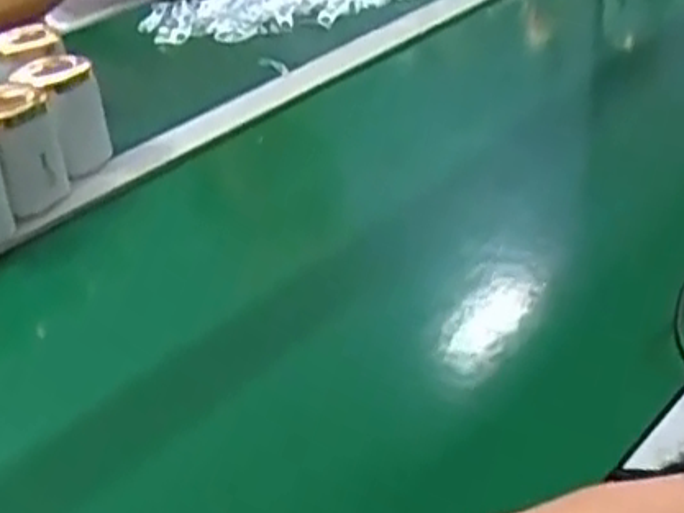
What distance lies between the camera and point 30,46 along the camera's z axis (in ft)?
2.51

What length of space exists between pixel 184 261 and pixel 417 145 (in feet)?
1.14

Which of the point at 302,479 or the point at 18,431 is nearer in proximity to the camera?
the point at 302,479

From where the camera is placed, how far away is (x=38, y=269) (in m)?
0.68

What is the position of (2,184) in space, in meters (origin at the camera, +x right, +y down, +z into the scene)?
(-0.213, -0.045, 0.640)

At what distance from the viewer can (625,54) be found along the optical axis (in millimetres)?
1058

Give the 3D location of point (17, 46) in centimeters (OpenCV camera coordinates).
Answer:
(-24.3, -15.7, 76.3)

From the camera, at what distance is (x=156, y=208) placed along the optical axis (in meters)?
0.73

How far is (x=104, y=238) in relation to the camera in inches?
27.95

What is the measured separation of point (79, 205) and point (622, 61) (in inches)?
24.33

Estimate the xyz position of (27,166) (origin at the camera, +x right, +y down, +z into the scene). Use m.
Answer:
(-0.204, -0.059, 0.661)

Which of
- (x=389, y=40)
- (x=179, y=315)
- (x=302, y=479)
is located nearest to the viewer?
(x=302, y=479)

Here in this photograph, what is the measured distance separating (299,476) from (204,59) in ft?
1.70

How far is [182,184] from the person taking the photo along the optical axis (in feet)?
2.42

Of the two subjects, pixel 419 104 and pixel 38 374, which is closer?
pixel 38 374

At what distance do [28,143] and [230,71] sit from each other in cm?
27.4

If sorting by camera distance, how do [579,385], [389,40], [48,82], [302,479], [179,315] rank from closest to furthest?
1. [302,479]
2. [579,385]
3. [48,82]
4. [179,315]
5. [389,40]

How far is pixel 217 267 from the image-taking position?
2.639ft

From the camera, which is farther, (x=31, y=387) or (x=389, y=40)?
(x=389, y=40)

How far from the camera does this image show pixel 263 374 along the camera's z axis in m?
0.53

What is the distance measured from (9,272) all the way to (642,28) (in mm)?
668

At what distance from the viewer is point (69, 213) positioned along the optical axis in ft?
2.22

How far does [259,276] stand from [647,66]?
0.49m
